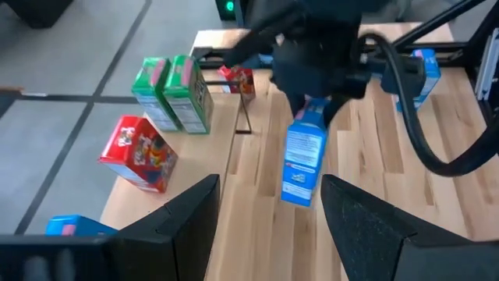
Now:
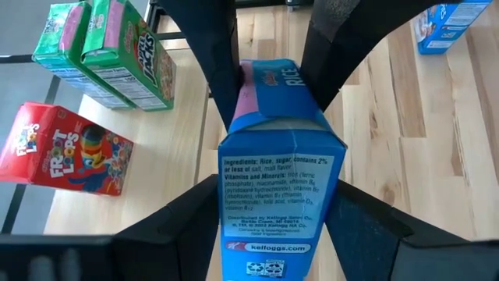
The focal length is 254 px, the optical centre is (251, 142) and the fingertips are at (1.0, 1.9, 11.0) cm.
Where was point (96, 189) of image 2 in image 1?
[153, 182]
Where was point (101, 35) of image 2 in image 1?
[179, 77]
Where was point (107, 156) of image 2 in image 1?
[162, 160]
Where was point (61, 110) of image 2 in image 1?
[146, 121]
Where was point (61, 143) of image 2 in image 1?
[142, 143]
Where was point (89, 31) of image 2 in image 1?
[170, 74]
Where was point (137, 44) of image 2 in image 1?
[196, 85]
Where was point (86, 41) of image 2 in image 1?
[167, 80]
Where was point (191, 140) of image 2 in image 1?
[220, 159]
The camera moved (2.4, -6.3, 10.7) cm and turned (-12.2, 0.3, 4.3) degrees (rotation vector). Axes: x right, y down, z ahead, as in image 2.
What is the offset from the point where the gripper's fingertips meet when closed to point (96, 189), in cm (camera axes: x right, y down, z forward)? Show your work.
Match in image 1: (153, 182)
Lens distortion: small
Corrected for the turn = (153, 182) rotated by (12.2, -0.3, -4.3) degrees = (154, 135)
Parallax in x = 154 − 96 = 58 px
Pixels from centre = 154 − 251 = -97 px
Depth = (focal length × move right − pixels from centre × move ahead) ÷ parallax = (254 × 2.4 − (-97) × 10.7) ÷ 58 = (609.6 − (-1037.9)) ÷ 58 = 1647.5 ÷ 58 = 28.4 cm
Right of the camera ≈ -17.5 cm
Down from the camera ≈ 5.3 cm
Offset = (right, down, depth) − fingertips = (-17.5, 5.3, 28.4) − (1.0, 1.9, 11.0) = (-18.5, 3.4, 17.4) cm
Between the fingers? no
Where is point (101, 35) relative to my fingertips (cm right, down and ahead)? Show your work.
Match in image 1: (179, 77)
Lens distortion: small
Corrected for the turn = (179, 77) rotated by (12.2, -0.3, -4.3) degrees = (164, 21)
Parallax in x = 164 − 101 = 63 px
Pixels from centre = 164 − 251 = -87 px
Depth = (focal length × move right − pixels from centre × move ahead) ÷ parallax = (254 × 2.4 − (-87) × 10.7) ÷ 63 = (609.6 − (-930.9)) ÷ 63 = 1540.5 ÷ 63 = 24.5 cm
Right of the camera ≈ -14.7 cm
Down from the camera ≈ -10.4 cm
Offset = (right, down, depth) − fingertips = (-14.7, -10.4, 24.5) − (1.0, 1.9, 11.0) = (-15.7, -12.3, 13.5) cm
Between the fingers? no
